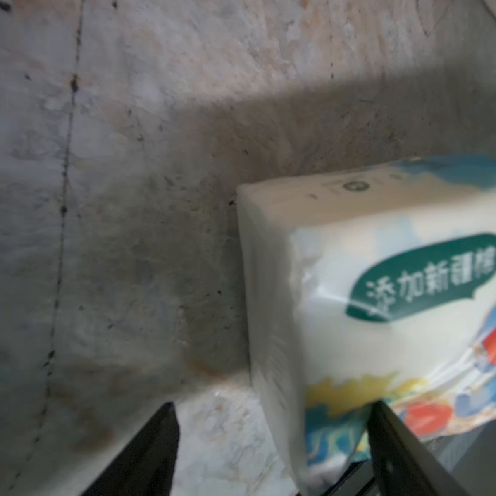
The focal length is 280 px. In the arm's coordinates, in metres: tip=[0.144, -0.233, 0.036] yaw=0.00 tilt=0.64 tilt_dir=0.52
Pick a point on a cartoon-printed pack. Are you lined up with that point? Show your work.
Cartoon-printed pack: pixel (392, 253)
Spot straight below the gripper: (270, 410)
Gap right in the picture ≈ 0.019 m
Gap up in the picture ≈ 0.054 m
Picture right, in the arm's axes = (cos(yaw), sin(yaw)) = (cos(0.00), sin(0.00)) = (1.000, 0.000)
Picture up, in the arm's axes = (-sin(yaw), cos(yaw)) = (0.000, 1.000)
Move = gap right × picture right + gap up × picture up = 0.019 × (1.000, 0.000) + 0.054 × (0.000, 1.000) = (0.019, 0.054) m
Goal = tip + move = (0.144, -0.233) + (0.019, 0.054) = (0.163, -0.179) m
Length of the move = √(0.019² + 0.054²) = 0.057 m
Lined up (within 0.02 m)? 0.057 ≥ 0.02, so no
